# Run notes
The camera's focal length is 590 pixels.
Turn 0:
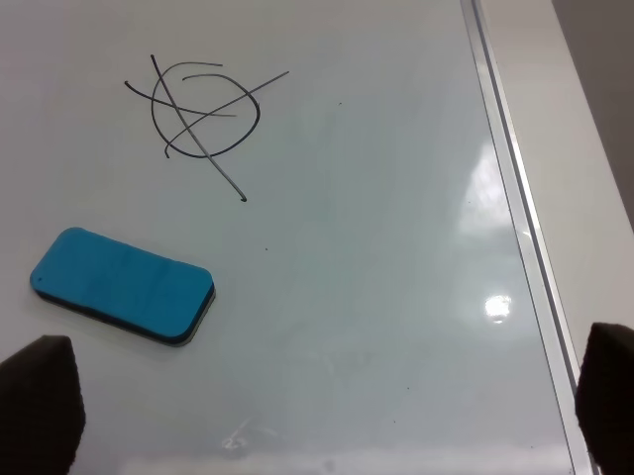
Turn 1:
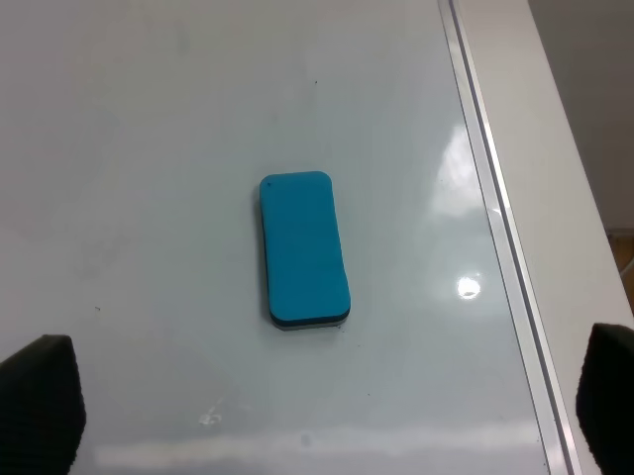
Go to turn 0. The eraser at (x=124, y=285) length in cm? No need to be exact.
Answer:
11 centimeters
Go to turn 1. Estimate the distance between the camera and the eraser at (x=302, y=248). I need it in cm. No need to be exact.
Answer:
43 centimeters
